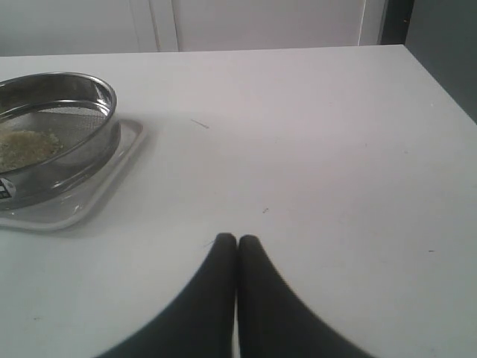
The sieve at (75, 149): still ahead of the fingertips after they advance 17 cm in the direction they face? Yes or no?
yes
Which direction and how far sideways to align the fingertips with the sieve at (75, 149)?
left: 15.2 cm
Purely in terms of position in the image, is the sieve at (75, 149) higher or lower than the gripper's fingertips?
higher
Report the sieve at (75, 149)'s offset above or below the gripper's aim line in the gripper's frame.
down: 4.0 cm
